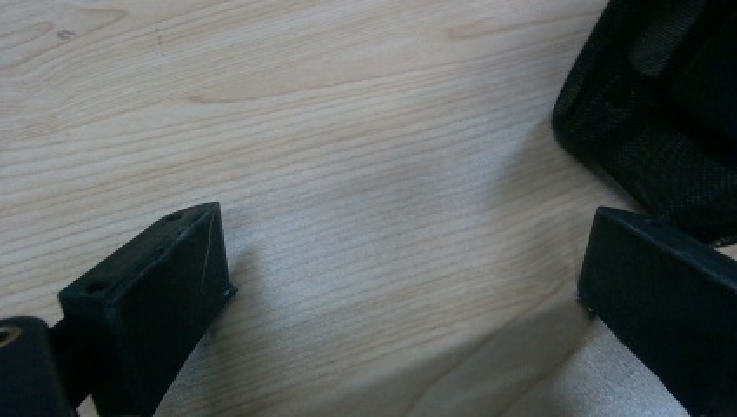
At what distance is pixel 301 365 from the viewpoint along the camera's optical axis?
0.091 m

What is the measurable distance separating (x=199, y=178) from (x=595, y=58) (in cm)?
11.2

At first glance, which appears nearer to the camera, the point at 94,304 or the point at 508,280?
the point at 94,304

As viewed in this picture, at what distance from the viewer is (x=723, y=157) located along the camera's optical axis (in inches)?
3.09

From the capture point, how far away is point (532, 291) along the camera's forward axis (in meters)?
0.098

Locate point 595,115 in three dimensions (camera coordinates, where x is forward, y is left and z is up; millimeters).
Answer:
(100, -61, 25)

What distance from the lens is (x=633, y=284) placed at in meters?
0.073

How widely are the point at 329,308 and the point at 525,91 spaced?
0.310 feet

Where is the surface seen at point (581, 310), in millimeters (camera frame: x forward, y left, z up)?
(96, -54, -26)

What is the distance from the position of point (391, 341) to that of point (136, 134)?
10.0 cm

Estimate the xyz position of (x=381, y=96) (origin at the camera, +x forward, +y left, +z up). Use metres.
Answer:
(0.125, -0.004, 0.037)

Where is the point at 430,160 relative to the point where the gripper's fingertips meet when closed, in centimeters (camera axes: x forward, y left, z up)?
(0.1, -0.9, 2.2)

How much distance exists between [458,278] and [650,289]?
4.2cm

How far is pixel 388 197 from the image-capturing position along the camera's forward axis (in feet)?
0.358

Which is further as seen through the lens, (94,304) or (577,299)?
(577,299)

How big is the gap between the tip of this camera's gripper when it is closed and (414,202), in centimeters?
1.1

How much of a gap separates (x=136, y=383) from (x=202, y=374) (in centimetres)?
3.3

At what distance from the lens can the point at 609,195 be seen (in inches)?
4.30

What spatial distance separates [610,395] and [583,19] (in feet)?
0.419

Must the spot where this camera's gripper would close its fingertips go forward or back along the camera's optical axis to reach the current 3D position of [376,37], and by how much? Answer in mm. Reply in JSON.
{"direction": "forward", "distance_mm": 22}

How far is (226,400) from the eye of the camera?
0.290 feet

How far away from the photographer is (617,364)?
0.296 feet

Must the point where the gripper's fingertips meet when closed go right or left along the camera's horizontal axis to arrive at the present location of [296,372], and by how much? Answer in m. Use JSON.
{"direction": "left", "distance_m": 0.027}

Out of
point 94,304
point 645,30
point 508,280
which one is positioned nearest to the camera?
point 94,304

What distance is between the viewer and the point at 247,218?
107 millimetres

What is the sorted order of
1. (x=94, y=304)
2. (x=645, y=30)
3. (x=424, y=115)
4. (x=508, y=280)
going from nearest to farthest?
1. (x=94, y=304)
2. (x=645, y=30)
3. (x=508, y=280)
4. (x=424, y=115)

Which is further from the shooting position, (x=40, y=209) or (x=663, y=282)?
(x=40, y=209)
